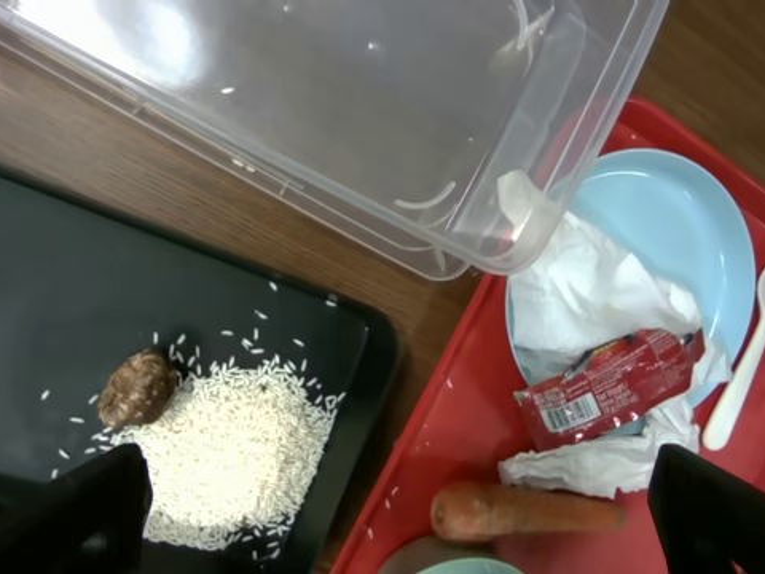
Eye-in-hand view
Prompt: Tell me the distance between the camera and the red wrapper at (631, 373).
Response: roughly 307 mm

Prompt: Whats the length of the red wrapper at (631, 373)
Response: roughly 122 mm

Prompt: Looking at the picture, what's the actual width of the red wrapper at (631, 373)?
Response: roughly 50 mm

